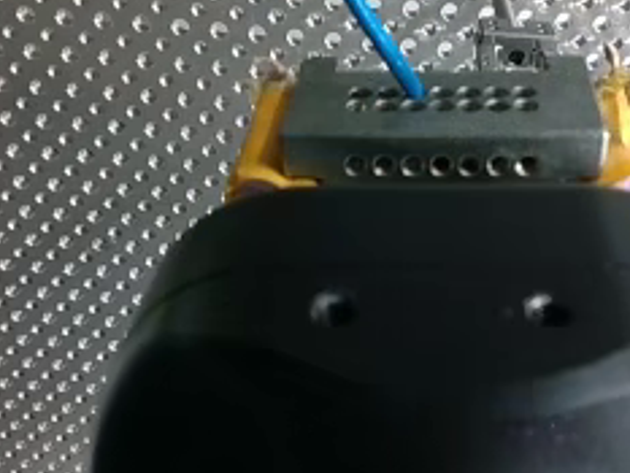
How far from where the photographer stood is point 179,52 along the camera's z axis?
0.450 metres

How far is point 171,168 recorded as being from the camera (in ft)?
1.605

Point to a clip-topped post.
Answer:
(509, 44)

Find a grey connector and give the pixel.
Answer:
(436,141)

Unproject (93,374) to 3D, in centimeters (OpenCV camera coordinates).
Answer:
(-15.1, 9.5, 58.2)

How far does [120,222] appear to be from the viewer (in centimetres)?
51.3

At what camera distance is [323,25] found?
434 millimetres

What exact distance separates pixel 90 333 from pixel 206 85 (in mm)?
200

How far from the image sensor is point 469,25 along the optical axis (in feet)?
1.394

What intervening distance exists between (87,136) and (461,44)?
8.58 inches

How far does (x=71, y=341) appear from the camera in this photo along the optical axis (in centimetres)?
56.7

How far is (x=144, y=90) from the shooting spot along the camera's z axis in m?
0.464

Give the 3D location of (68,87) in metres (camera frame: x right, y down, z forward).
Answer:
(-0.134, -0.082, 0.469)

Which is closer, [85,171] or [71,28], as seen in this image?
[71,28]

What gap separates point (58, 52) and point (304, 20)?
0.134 metres

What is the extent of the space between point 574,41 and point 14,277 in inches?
14.62

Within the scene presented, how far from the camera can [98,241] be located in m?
0.525

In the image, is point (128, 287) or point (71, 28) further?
point (128, 287)
